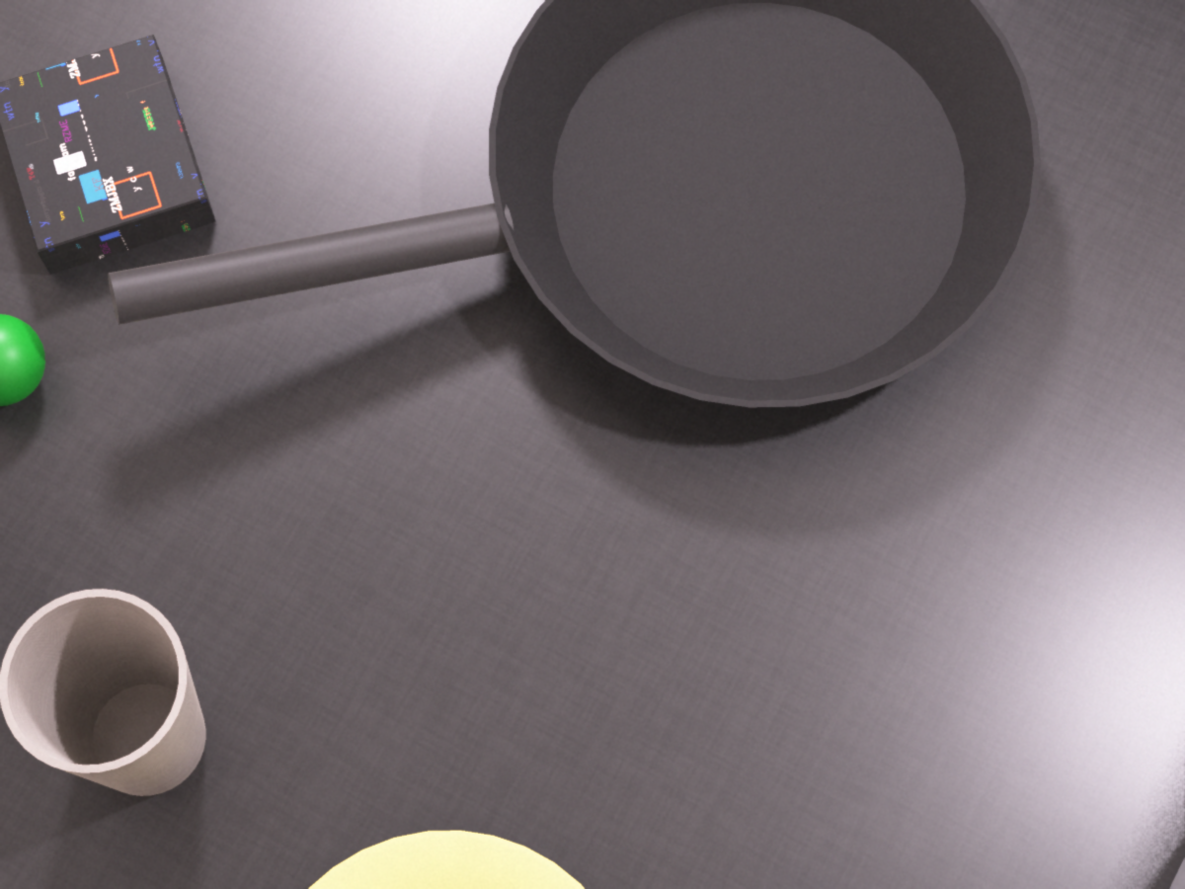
[INFO] the spot at pixel column 511, row 101 z-depth (mm): 1062
[INFO] the box near column 102, row 155 / the pan near column 720, row 193 distance (mm): 276
[INFO] the box near column 102, row 155 depth from viewpoint (mm): 1069
